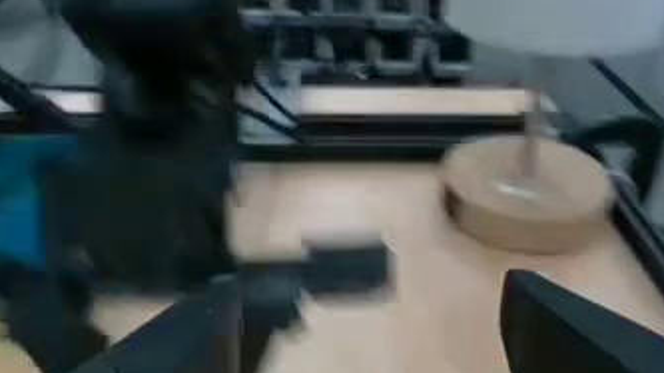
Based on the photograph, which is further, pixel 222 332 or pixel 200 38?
pixel 200 38

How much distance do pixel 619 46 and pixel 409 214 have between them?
21.5 centimetres

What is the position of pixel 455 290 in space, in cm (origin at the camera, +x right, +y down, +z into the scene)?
(9.0, 7.6, 47.9)

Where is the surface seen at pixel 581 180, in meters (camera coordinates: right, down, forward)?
(0.205, -0.005, 0.543)

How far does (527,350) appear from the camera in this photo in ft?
0.314

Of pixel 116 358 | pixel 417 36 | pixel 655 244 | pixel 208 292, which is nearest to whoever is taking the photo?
pixel 116 358

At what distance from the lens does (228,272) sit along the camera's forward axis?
9.61 inches

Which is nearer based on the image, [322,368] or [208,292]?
[208,292]

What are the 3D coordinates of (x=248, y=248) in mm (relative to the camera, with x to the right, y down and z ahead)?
(-68, 49, 515)

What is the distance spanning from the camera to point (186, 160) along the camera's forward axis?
240mm

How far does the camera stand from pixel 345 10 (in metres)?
2.114

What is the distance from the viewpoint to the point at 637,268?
1.653ft

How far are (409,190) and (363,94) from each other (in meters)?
0.192

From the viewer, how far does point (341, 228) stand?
0.543 m

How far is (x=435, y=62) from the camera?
219.1 cm

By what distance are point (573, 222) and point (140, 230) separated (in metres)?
0.377

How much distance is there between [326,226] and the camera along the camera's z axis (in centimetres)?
54.5

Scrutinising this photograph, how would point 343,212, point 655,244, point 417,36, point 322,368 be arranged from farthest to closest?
point 417,36 → point 343,212 → point 655,244 → point 322,368

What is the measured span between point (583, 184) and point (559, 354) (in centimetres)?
48.8

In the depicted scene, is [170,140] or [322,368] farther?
[322,368]

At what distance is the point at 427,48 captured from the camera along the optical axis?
217.5 centimetres

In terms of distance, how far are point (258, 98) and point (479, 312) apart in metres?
0.333
